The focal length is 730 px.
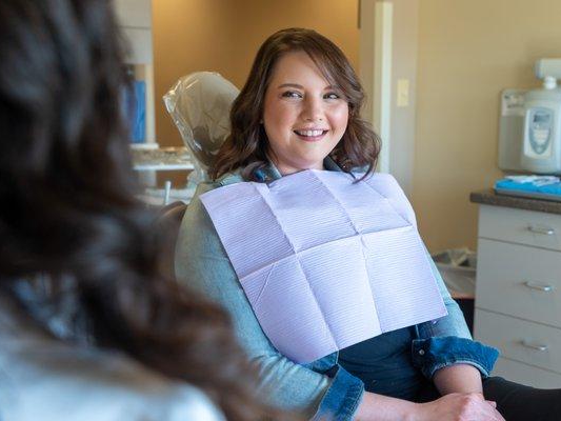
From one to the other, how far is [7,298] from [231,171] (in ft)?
4.15

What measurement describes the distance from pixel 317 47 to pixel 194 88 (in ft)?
1.12

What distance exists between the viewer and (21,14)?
415 millimetres

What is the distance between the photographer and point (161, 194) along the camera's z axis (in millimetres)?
2552

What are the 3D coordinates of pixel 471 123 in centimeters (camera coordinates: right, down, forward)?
(84, -38, 317)

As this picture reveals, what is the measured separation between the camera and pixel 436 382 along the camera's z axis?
1.56 metres

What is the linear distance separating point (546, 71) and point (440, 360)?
158 centimetres

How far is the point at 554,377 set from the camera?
2.47 meters

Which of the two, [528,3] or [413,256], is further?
[528,3]

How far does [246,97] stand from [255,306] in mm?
553

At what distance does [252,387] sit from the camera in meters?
0.57

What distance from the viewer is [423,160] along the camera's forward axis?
3.40 m

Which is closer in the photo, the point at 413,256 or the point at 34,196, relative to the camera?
the point at 34,196

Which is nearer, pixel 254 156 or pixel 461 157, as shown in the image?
pixel 254 156

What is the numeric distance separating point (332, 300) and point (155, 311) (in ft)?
3.36

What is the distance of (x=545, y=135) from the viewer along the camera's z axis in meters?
2.75

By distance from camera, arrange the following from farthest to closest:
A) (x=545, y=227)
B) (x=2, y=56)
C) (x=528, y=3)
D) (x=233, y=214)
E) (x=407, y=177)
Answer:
1. (x=407, y=177)
2. (x=528, y=3)
3. (x=545, y=227)
4. (x=233, y=214)
5. (x=2, y=56)

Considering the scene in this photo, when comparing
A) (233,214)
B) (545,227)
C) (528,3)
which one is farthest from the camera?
(528,3)

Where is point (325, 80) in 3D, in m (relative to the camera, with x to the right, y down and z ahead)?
(0.11, -0.31, 1.71)

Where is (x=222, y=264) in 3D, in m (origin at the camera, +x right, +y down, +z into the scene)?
(-0.12, 0.11, 1.50)

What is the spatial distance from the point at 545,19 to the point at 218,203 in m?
1.91

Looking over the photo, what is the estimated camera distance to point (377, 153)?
186cm

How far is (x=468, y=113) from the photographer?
10.4ft
